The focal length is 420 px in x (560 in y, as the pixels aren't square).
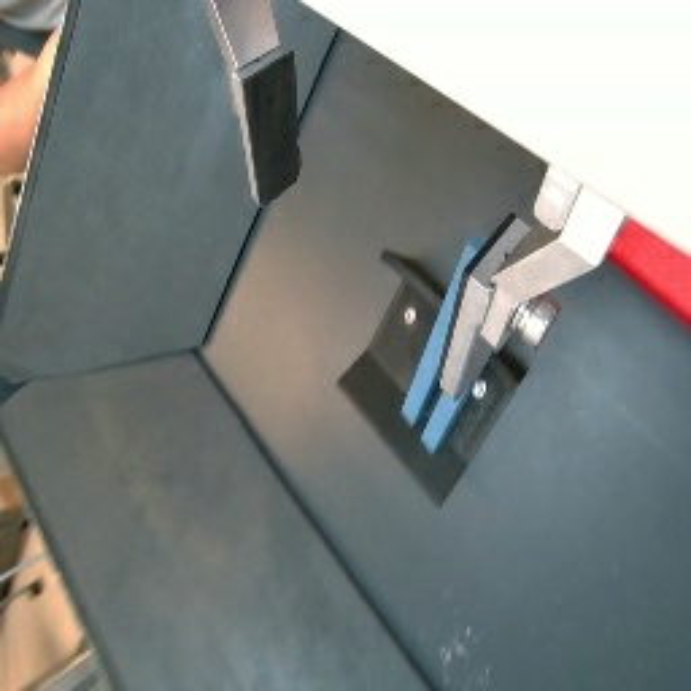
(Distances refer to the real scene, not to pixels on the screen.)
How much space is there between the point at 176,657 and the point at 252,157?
0.38 m

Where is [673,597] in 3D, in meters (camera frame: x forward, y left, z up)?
(0.301, -0.242, -0.136)

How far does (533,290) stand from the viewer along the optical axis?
94 mm

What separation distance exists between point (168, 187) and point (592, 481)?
0.44 meters

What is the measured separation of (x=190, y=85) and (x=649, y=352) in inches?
16.84

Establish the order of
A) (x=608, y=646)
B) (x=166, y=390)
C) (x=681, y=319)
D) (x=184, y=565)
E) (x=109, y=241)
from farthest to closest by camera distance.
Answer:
(x=166, y=390) → (x=109, y=241) → (x=184, y=565) → (x=608, y=646) → (x=681, y=319)

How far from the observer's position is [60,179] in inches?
16.55

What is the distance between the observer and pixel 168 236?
1.495 feet

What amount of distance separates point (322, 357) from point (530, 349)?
7.71 inches

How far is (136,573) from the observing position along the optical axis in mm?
414

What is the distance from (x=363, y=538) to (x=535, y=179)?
29.1cm

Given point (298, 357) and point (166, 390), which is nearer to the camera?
point (298, 357)

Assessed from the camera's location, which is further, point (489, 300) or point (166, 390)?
point (166, 390)

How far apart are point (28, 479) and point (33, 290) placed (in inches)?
6.05

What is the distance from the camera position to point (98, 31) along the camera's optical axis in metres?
0.38

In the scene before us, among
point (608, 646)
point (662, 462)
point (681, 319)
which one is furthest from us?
point (608, 646)

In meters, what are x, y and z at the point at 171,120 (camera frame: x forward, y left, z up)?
(0.414, 0.164, 0.167)

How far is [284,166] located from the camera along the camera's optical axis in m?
0.16

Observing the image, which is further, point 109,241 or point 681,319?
point 109,241

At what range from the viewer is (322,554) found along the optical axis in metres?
0.43

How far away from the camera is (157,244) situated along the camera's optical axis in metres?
0.46

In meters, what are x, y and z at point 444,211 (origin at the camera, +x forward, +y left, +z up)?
(0.369, -0.093, 0.088)

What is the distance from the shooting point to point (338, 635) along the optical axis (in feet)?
1.30
